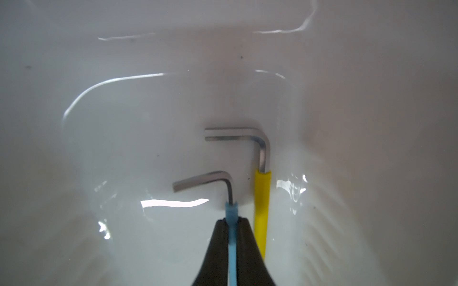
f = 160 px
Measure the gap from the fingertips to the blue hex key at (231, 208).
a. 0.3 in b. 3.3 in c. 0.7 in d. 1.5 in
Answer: c
